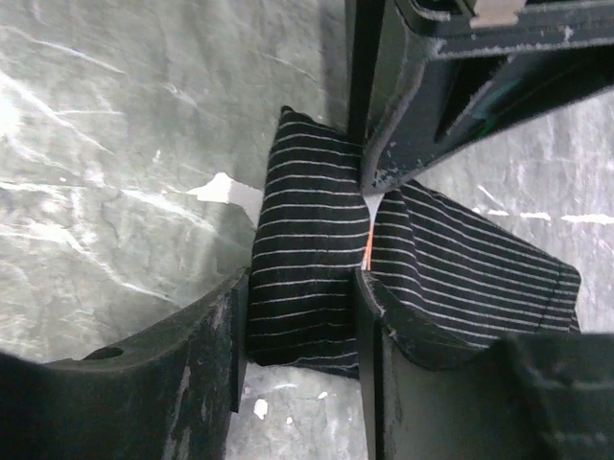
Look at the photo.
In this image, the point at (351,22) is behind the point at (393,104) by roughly 3 cm.
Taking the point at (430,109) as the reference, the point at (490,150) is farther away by 10 cm.
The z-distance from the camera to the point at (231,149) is 15 cm.
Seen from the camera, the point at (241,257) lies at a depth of 16 cm.
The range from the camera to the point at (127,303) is 14 cm.
